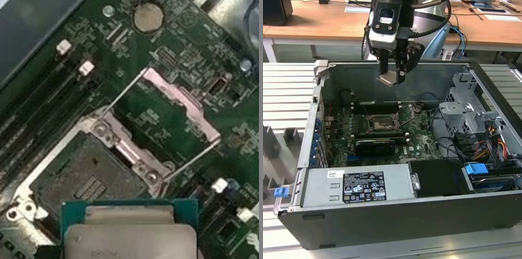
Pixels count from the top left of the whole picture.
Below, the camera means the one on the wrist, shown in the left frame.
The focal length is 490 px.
Q1. How far away from the viewer does pixel (174, 6) sit?
A1. 33.1 cm

Q2. distance from camera to pixel (151, 37)?
A2. 33.0 cm

Q3. I'd like the distance from the camera to the cpu cover at pixel (190, 105).
A3. 33.1 cm

Q4. How far is pixel (115, 195) from me, looking through this camera?
A4. 32.9 cm

Q5. Quick one: depth of pixel (250, 116)?
A5. 33.5 cm

Q6. What's the spatial distance between pixel (127, 149) and the cpu cover at pixel (190, 105)?
A6. 5.2 cm

